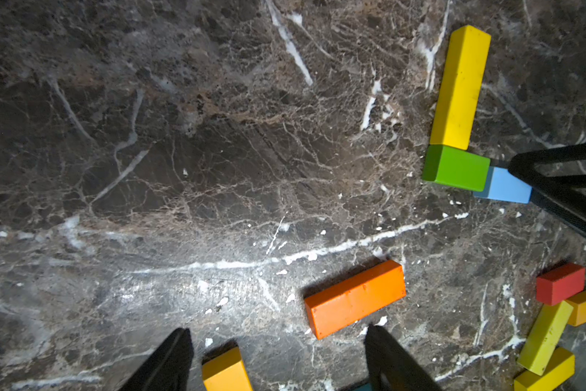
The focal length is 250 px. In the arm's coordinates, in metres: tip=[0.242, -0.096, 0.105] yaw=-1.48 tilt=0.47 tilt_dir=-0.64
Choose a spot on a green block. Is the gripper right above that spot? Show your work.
Green block: pixel (458, 169)
Spot straight below the gripper: (235, 254)
Gap right in the image ≈ 0.192 m
Gap up in the image ≈ 0.056 m
Image right, in the arm's axes = (cos(yaw), sin(yaw)) = (cos(-1.48), sin(-1.48)) = (0.091, -0.996)
Image up, in the arm's axes = (-sin(yaw), cos(yaw)) = (0.996, 0.091)
Move = gap right × image right + gap up × image up = 0.192 × (0.091, -0.996) + 0.056 × (0.996, 0.091) = (0.073, -0.186) m
Target = tip + move = (0.242, -0.096) + (0.073, -0.186) = (0.315, -0.282) m
Length of the move = √(0.073² + (-0.186)²) = 0.200 m
Lined up (within 0.02 m)? 0.200 ≥ 0.02, so no
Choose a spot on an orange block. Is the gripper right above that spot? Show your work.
Orange block: pixel (375, 288)
Spot straight below the gripper: (235, 254)
Gap right in the image ≈ 0.113 m
Gap up in the image ≈ -0.036 m
Image right, in the arm's axes = (cos(yaw), sin(yaw)) = (cos(-1.48), sin(-1.48)) = (0.091, -0.996)
Image up, in the arm's axes = (-sin(yaw), cos(yaw)) = (0.996, 0.091)
Move = gap right × image right + gap up × image up = 0.113 × (0.091, -0.996) + (-0.036) × (0.996, 0.091) = (-0.026, -0.116) m
Target = tip + move = (0.242, -0.096) + (-0.026, -0.116) = (0.216, -0.212) m
Length of the move = √((-0.026)² + (-0.116)²) = 0.119 m
Lined up (within 0.02 m)? 0.119 ≥ 0.02, so no
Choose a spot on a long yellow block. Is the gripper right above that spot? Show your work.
Long yellow block: pixel (225, 379)
Spot straight below the gripper: (235, 254)
Gap right in the image ≈ -0.011 m
Gap up in the image ≈ -0.081 m
Image right, in the arm's axes = (cos(yaw), sin(yaw)) = (cos(-1.48), sin(-1.48)) = (0.091, -0.996)
Image up, in the arm's axes = (-sin(yaw), cos(yaw)) = (0.996, 0.091)
Move = gap right × image right + gap up × image up = -0.011 × (0.091, -0.996) + (-0.081) × (0.996, 0.091) = (-0.082, 0.004) m
Target = tip + move = (0.242, -0.096) + (-0.082, 0.004) = (0.160, -0.092) m
Length of the move = √((-0.082)² + 0.004²) = 0.082 m
Lined up (within 0.02 m)? 0.082 ≥ 0.02, so no
